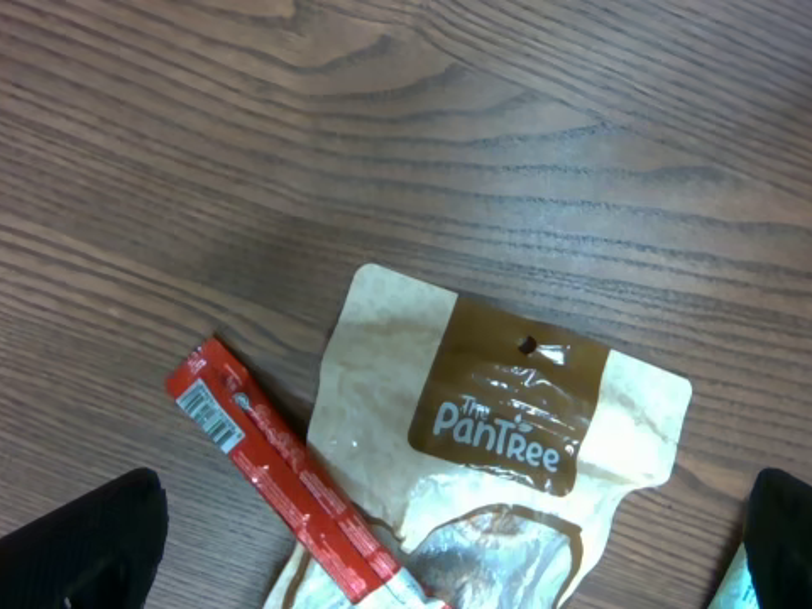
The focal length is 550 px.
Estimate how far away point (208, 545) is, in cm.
25.2
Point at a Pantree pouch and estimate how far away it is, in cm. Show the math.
Pixel: (491, 425)
Edge pixels: (317, 402), (616, 505)
Span in the image = sqrt((616 - 317)**2 + (505 - 402)**2) = 316 px
True span ~ 13.4 cm
Depth = focal length * true span / span in the image = 550 * 13.4 / 316 = 23.3 cm
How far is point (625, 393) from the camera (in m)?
0.231
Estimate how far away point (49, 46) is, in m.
0.215
